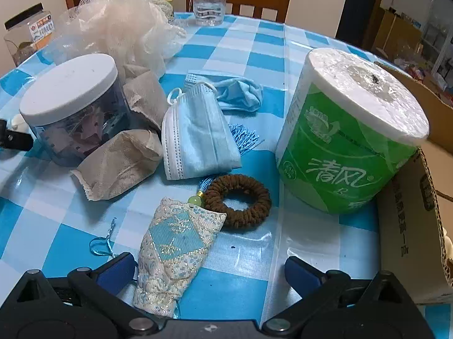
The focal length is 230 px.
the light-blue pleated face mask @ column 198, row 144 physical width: 0.053 m
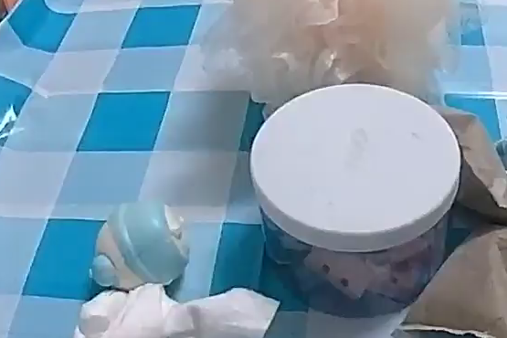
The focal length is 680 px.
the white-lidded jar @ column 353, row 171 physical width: 0.086 m
